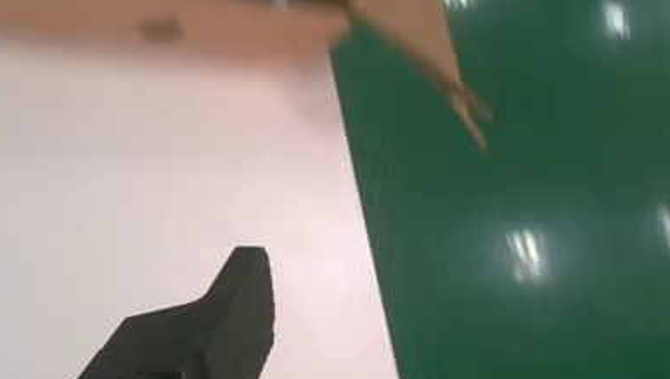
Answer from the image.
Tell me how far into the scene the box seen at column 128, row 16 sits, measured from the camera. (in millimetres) around 362 millimetres
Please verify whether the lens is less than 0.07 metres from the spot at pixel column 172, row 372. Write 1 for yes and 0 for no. 0
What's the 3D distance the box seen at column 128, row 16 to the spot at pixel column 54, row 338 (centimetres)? around 14.4 centimetres
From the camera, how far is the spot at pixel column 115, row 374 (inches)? around 4.3 inches
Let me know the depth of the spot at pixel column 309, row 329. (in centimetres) around 38.5 centimetres
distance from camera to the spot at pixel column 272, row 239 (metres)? around 0.390 metres
